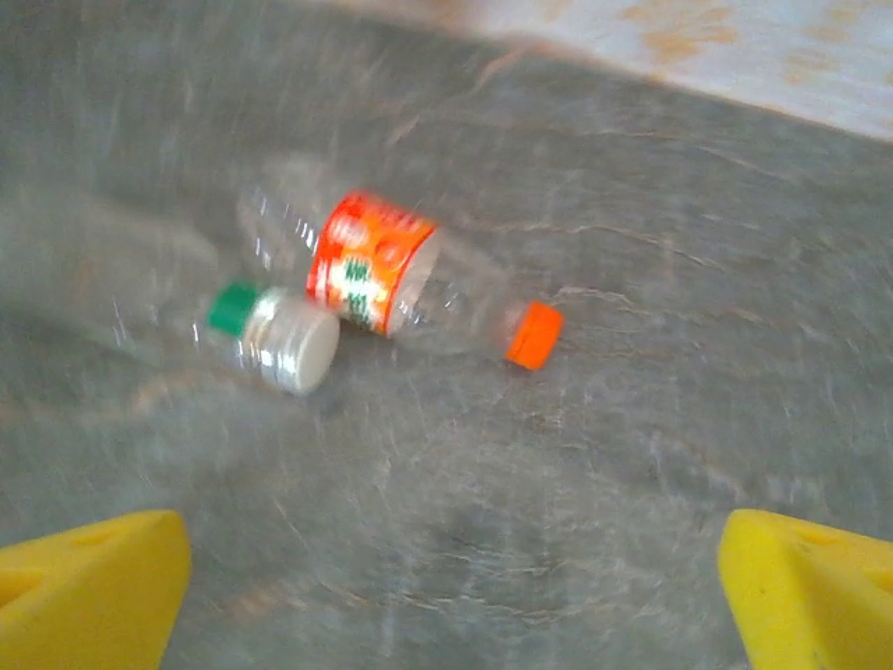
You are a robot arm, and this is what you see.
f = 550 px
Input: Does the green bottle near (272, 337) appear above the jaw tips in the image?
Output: yes
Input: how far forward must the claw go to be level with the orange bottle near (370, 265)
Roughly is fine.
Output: 152 millimetres
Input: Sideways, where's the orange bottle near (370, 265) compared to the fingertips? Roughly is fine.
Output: 35 millimetres to the left
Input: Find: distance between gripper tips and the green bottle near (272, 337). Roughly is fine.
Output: 159 millimetres
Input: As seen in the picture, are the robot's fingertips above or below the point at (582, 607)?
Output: above
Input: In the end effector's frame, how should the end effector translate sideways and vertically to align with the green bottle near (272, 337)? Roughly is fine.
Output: 76 millimetres to the left / 31 millimetres down
